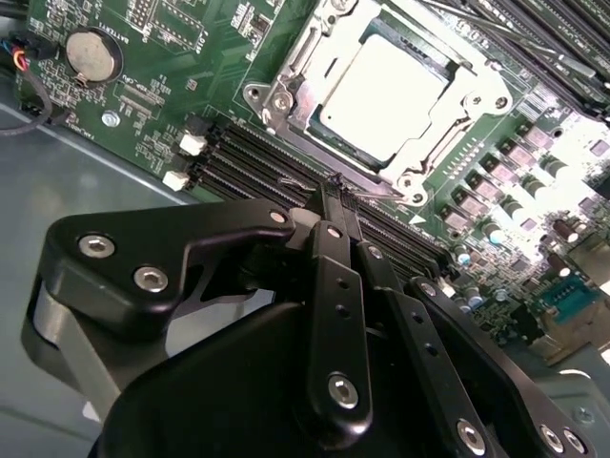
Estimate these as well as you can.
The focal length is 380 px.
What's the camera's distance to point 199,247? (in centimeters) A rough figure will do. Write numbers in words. nine centimetres
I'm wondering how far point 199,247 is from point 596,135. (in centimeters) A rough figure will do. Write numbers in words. nineteen centimetres
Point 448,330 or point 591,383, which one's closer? point 448,330
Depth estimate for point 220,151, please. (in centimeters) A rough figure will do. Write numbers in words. eighteen centimetres
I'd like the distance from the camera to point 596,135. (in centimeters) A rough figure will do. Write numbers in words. seventeen centimetres
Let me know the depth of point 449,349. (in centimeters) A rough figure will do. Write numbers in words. ten centimetres
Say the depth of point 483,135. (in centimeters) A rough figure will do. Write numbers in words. seventeen centimetres
